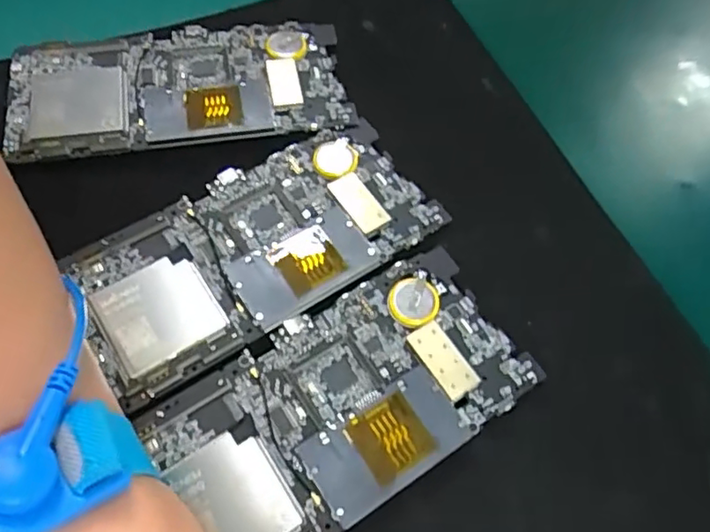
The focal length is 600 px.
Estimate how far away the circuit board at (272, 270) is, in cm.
24.8
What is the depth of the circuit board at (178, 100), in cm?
28.1
